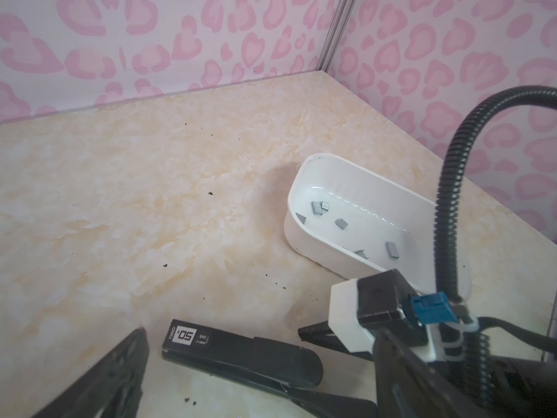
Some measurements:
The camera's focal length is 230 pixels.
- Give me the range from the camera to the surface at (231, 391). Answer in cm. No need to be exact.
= 23
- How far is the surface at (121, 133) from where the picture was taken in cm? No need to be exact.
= 38
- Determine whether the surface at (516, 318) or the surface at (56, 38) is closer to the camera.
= surface at (56, 38)
